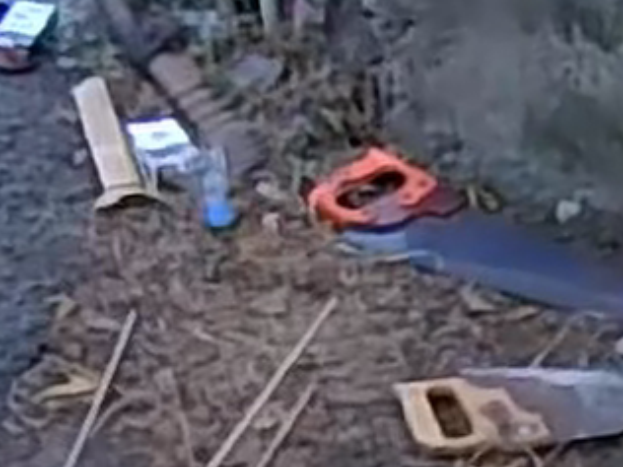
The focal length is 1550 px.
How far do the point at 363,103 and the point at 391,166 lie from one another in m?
0.133

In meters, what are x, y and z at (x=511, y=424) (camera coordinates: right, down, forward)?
(0.202, 0.193, 1.547)

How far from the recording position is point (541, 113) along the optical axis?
183.3 cm

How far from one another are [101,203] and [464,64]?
46.3 centimetres

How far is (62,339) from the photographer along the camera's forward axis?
5.503 ft

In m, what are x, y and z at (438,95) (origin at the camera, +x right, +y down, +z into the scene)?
(0.156, -0.169, 1.895)

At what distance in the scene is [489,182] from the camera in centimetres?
191.0

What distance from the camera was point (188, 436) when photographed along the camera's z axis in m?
1.582

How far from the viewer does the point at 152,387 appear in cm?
163.1

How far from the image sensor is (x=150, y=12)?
2136mm

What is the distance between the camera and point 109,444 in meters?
1.579

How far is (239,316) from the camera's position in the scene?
1.708 metres

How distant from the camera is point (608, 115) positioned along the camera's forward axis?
1.792m

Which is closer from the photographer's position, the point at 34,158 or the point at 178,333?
the point at 178,333

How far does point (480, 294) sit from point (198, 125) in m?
0.470

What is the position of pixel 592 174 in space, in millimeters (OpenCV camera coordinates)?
(337, -71, 1843)

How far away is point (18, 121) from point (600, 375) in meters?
0.825

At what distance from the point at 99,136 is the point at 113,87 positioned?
13.5 centimetres

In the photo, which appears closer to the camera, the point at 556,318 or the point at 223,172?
the point at 556,318

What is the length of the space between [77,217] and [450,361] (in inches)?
19.12

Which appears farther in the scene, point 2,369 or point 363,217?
point 363,217
